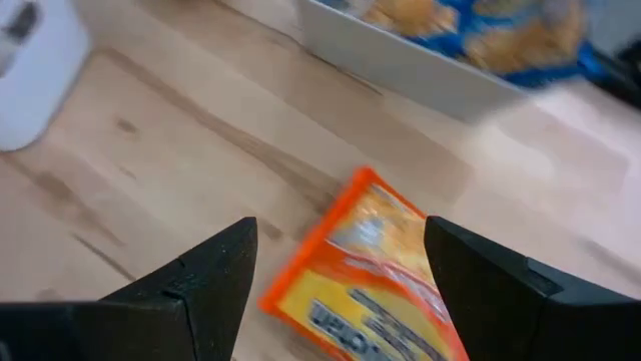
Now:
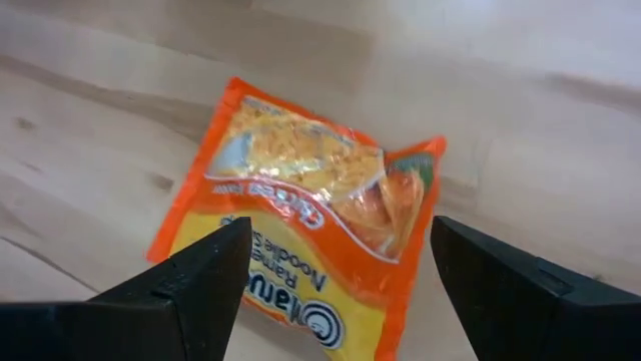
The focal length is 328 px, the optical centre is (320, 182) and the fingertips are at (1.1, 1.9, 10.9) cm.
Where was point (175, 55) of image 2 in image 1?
[304, 120]
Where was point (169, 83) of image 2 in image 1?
[294, 141]
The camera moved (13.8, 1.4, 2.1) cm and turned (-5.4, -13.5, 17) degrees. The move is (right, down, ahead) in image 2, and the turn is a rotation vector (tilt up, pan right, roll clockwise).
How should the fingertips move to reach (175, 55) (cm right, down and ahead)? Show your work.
Same point in image 1: (304, 120)
Lens distortion: small
Without the rotation = (304, 120) rotated by (5.4, 13.5, -17) degrees = (359, 83)
Shift in x = 359 - 175 = 184 px
Pixels from centre = 359 - 320 = 39 px
Depth = (focal length · move right - pixels from centre · move ahead) / shift = (328 · 13.8 - 39 · 2.1) / 184 = (4526.4 - 81.9) / 184 = 4444.5 / 184 = 24.2 cm
Right of the camera ≈ -10.8 cm
Down from the camera ≈ -9.5 cm
Offset = (right, down, depth) - fingertips = (-10.8, -9.5, 24.2) - (1.1, 1.9, 10.9) = (-11.9, -11.4, 13.3) cm
Is that point where the fingertips would close? no
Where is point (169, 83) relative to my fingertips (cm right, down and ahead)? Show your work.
Same point in image 1: (294, 141)
Lens distortion: small
Without the rotation = (294, 141) rotated by (5.4, 13.5, -17) degrees = (355, 107)
Shift in x = 355 - 169 = 186 px
Pixels from centre = 355 - 320 = 35 px
Depth = (focal length · move right - pixels from centre · move ahead) / shift = (328 · 13.8 - 35 · 2.1) / 186 = (4526.4 - 73.5) / 186 = 4452.9 / 186 = 23.9 cm
Right of the camera = (x - centre x) · depth / focal length = (169 - 320) · 23.9 / 328 = -11.0 cm
Down from the camera = (y - centre y) · depth / focal length = (83 - 182) · 23.9 / 328 = -7.2 cm
Offset = (right, down, depth) - fingertips = (-11.0, -7.2, 23.9) - (1.1, 1.9, 10.9) = (-12.1, -9.1, 13.0) cm
Is that point where the fingertips would close? no
